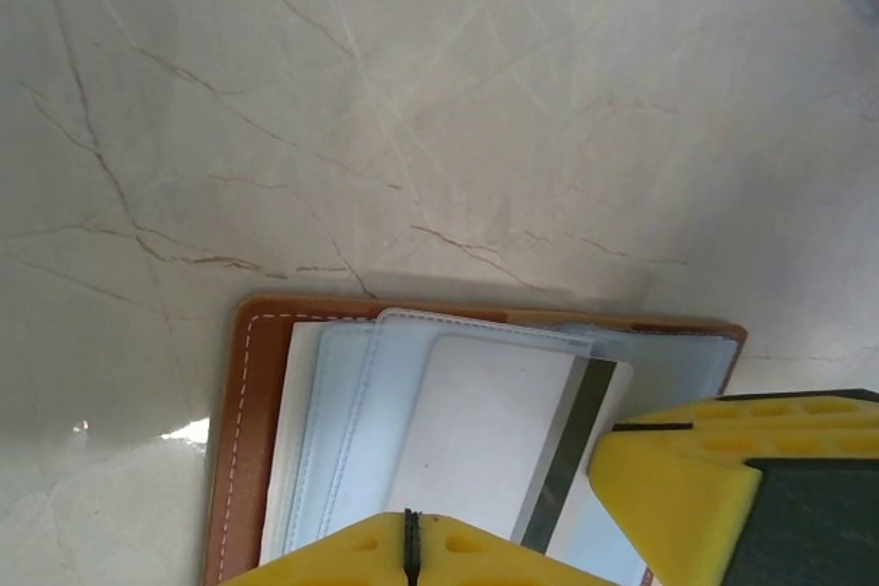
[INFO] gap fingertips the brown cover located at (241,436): 37 mm
